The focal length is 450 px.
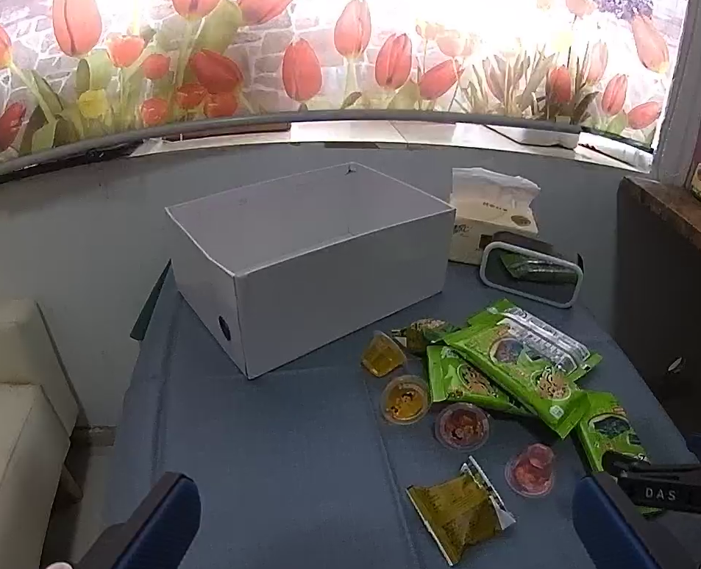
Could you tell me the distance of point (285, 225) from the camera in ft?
2.072

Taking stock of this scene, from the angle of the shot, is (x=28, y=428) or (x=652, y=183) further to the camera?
(x=652, y=183)

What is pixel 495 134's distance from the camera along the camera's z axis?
2.850 ft

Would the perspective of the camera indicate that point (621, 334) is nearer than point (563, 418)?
No

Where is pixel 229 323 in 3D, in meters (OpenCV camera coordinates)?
(-0.115, 0.036, 0.421)

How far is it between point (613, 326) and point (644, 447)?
780 millimetres

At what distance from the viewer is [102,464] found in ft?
3.228

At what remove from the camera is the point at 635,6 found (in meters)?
0.629

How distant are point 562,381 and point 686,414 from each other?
4.023 ft

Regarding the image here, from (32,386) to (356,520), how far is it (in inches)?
32.07

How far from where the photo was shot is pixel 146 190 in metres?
0.726

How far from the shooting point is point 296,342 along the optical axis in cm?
45.8

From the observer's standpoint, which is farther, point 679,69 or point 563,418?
point 679,69

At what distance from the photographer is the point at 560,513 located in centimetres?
31.1

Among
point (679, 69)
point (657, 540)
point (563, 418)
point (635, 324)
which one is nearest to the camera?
point (657, 540)

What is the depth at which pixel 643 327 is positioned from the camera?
105.8 centimetres

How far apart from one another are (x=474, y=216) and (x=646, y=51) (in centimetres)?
57.1

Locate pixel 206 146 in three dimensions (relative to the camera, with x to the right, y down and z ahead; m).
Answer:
(-0.242, -0.234, 0.709)

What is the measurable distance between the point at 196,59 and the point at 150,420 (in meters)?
0.514

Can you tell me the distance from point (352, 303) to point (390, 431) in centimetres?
15.0

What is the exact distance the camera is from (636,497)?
0.753ft

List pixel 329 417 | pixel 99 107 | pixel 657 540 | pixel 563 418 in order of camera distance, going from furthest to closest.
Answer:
pixel 99 107 → pixel 329 417 → pixel 563 418 → pixel 657 540

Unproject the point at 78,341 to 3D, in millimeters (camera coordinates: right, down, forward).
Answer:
(-603, 104, 864)
